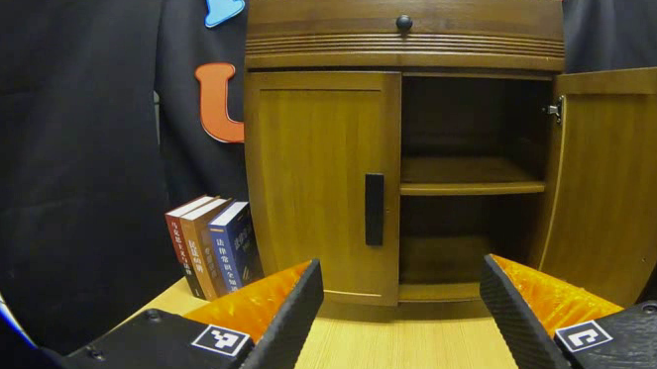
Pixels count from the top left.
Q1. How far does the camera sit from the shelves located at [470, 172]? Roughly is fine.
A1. about 594mm

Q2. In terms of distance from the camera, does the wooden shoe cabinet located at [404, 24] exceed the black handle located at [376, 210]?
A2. no

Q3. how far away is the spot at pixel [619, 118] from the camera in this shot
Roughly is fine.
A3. about 258mm

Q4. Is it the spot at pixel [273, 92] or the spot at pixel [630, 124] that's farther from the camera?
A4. the spot at pixel [273, 92]

